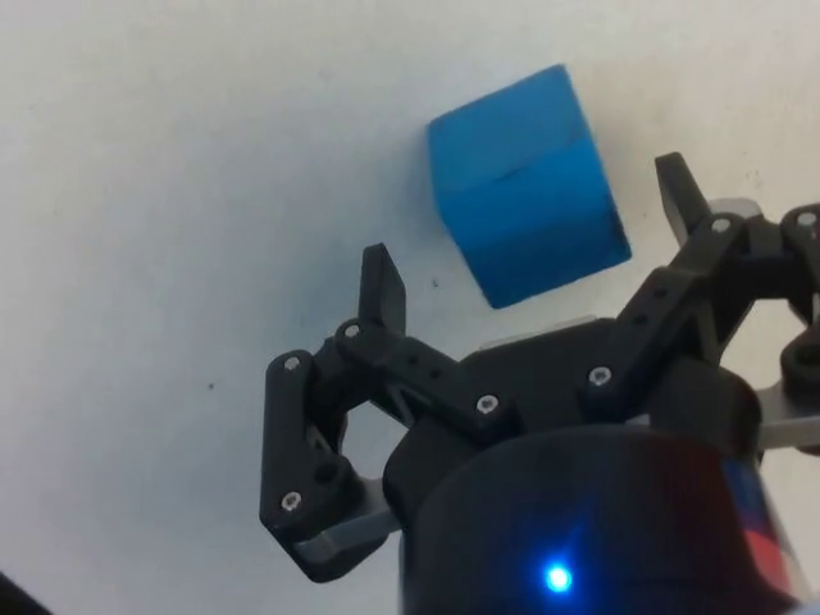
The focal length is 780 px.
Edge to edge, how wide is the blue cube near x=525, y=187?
around 1.9 inches
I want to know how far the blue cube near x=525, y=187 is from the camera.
around 8.9 inches
